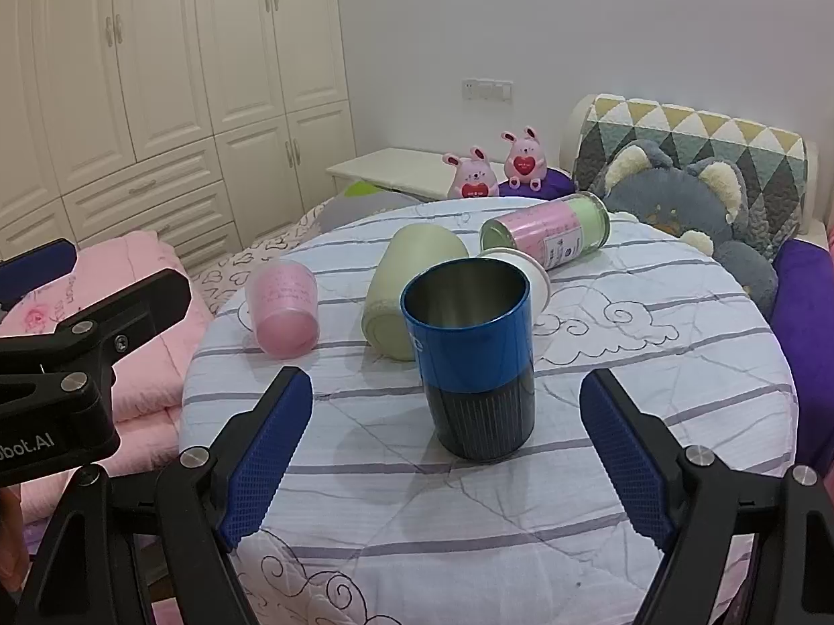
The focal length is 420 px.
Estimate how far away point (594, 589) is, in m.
0.146
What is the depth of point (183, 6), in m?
1.286
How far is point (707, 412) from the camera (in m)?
0.231
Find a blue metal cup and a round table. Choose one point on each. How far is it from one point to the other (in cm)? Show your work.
Blue metal cup: pixel (468, 357), depth ≈ 18.8 cm
Round table: pixel (686, 410), depth ≈ 23.8 cm
Difference in the image plane ≈ 16.7 cm
Depth difference = 23.8 − 18.8 = 5.0 cm
Total distance = √(difference in the image plane² + depth difference²) = √(16.7² + 5.0²) = 17.4 cm
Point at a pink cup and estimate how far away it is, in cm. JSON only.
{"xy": [284, 307], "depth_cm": 30.7}
